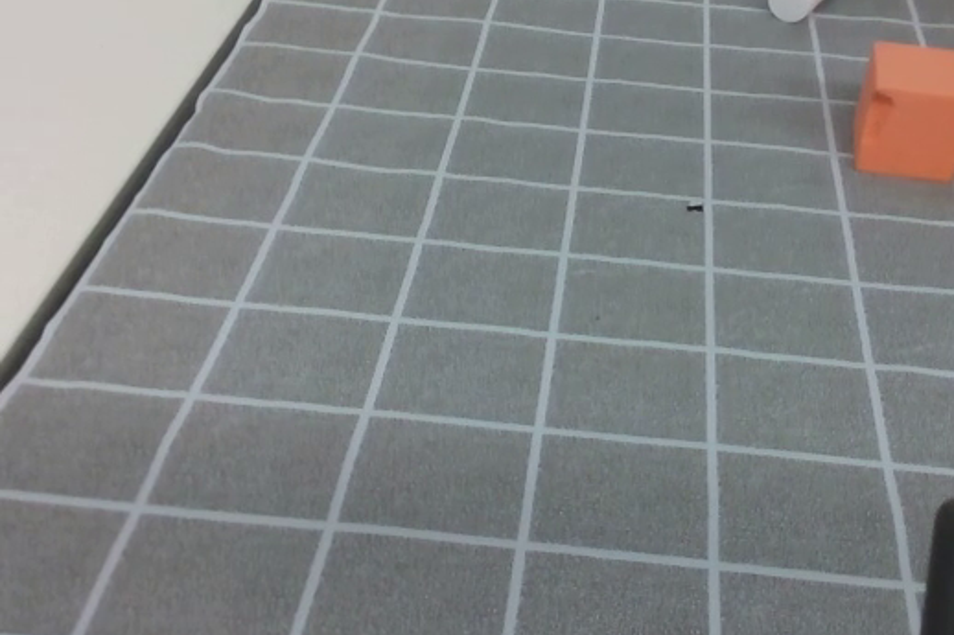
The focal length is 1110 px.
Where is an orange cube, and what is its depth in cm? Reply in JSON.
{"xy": [918, 100], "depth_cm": 41.2}
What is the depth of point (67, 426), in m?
0.32
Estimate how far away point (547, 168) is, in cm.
43.0
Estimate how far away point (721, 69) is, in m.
0.49
